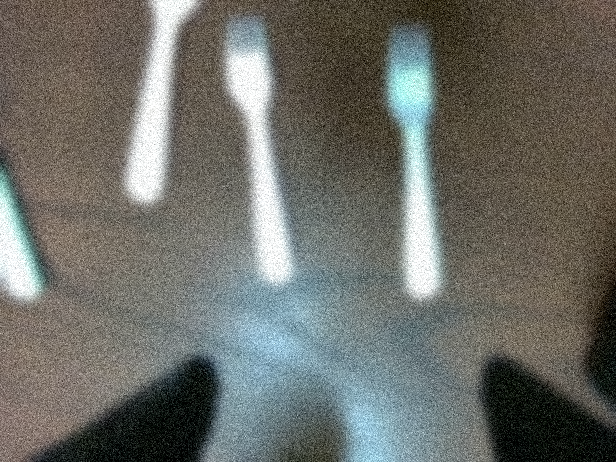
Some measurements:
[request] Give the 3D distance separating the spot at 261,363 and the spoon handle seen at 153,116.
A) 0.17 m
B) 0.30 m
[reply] A)
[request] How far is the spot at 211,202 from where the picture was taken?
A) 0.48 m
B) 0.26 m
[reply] B)
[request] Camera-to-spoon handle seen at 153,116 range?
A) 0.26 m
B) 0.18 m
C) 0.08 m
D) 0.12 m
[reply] A)
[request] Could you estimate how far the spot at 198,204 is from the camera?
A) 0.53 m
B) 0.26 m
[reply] B)
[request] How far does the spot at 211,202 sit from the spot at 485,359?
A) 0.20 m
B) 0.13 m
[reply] A)
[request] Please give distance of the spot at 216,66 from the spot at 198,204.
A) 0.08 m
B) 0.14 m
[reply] A)
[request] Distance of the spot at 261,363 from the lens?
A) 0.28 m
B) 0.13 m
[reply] A)
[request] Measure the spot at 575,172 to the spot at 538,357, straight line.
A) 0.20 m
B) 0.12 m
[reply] B)
